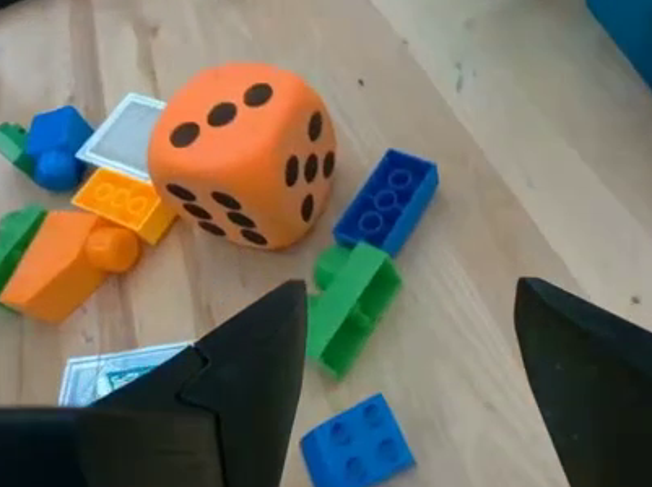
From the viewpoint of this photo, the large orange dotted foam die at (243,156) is 25 centimeters away.
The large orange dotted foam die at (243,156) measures 10 centimeters across.
